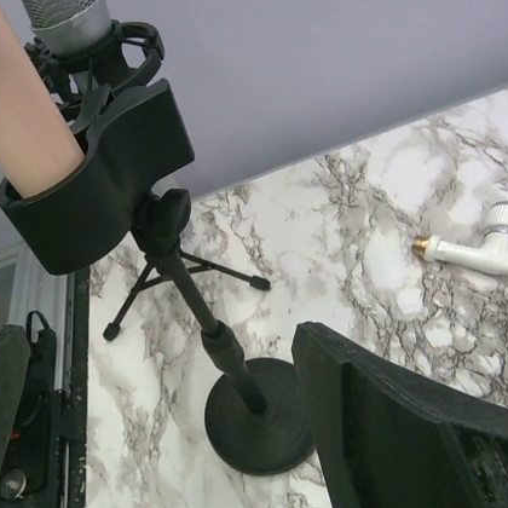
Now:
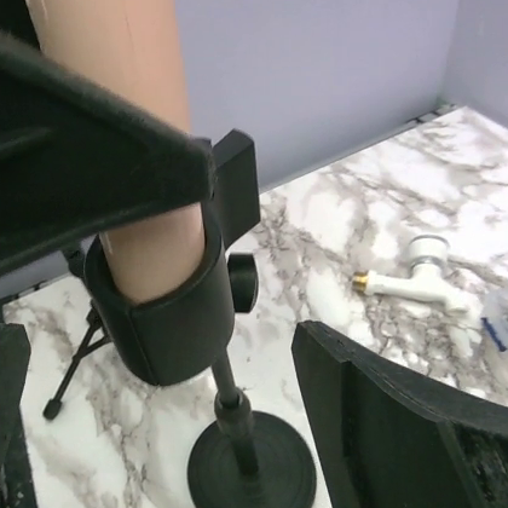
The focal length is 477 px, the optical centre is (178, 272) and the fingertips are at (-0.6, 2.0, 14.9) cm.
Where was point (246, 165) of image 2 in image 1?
[161, 107]
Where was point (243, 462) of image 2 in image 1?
[247, 400]
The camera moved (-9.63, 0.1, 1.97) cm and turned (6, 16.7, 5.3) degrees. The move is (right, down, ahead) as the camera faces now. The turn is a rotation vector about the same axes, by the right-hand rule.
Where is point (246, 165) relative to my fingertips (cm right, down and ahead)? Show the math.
Same point in image 1: (161, 107)
Lens distortion: small
With the camera's turn undone = (161, 107) rotated by (-6, -16.7, -5.3) degrees = (5, 162)
Disparity in x = 5 - 246 = -241 px
Pixels from centre = 5 - 178 = -173 px
Depth = (focal length · move right - pixels from centre · move ahead) / disparity = (477 · (-9.63) - (-173) · 1.97) / (-241) = (-4593.51 - (-340.81)) / (-241) = -4252.7 / (-241) = 17.6 cm
Right of the camera = (x - centre x) · depth / focal length = (246 - 178) · 17.6 / 477 = 2.5 cm
Down from the camera = (y - centre y) · depth / focal length = (165 - 272) · 17.6 / 477 = -3.9 cm
From the fingertips = (right, down, depth) - fingertips = (2.5, -3.9, 17.6) - (-0.6, 2.0, 14.9) = (3.1, -5.9, 2.7) cm
Between the fingers? no
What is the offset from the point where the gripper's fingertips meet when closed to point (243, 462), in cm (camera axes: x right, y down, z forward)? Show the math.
Same point in image 1: (247, 400)
Lens distortion: small
With the camera's turn undone = (247, 400) rotated by (-6, -16.7, -5.3) degrees = (121, 454)
Disparity in x = 121 - 243 = -122 px
Pixels from centre = 121 - 178 = -57 px
Depth = (focal length · move right - pixels from centre · move ahead) / disparity = (477 · (-9.63) - (-57) · 1.97) / (-122) = (-4593.51 - (-112.29)) / (-122) = -4481.22 / (-122) = 36.7 cm
Right of the camera ≈ 5.1 cm
Down from the camera ≈ 14.8 cm
From the fingertips = (right, down, depth) - fingertips = (5.1, 14.8, 36.7) - (-0.6, 2.0, 14.9) = (5.7, 12.8, 21.8) cm
Between the fingers? no
